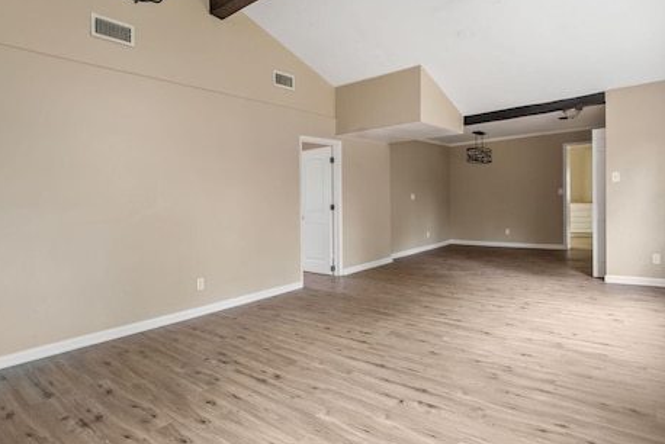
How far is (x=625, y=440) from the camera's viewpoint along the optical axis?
185 centimetres

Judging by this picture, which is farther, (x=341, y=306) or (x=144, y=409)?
(x=341, y=306)

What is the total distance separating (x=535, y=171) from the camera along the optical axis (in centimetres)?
795

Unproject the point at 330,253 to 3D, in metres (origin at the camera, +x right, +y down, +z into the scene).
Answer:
(0.00, 0.46, 6.04)

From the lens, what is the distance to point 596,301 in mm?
4158

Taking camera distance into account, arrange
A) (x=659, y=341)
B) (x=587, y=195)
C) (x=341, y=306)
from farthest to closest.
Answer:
(x=587, y=195) → (x=341, y=306) → (x=659, y=341)

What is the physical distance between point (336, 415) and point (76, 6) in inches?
149

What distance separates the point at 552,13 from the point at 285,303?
13.7 ft

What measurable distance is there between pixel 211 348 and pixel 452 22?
395 cm

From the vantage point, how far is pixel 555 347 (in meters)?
2.99

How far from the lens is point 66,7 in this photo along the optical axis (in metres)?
3.27

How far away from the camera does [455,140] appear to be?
8.43 m

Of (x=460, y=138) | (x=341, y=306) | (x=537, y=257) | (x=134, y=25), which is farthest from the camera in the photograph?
(x=460, y=138)

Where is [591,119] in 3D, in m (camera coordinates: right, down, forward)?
(4.34, -1.71, 5.98)

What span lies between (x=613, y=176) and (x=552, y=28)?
224cm

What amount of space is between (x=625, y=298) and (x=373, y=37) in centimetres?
418

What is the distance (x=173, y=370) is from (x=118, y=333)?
1.08 metres

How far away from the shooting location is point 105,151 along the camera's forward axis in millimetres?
3559

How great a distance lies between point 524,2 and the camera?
11.3 feet

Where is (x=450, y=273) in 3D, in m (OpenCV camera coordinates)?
(1.88, 0.79, 5.96)

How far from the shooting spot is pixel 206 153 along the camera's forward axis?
4.26 metres

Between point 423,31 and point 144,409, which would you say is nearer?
point 144,409

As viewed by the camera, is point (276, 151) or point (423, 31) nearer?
point (423, 31)
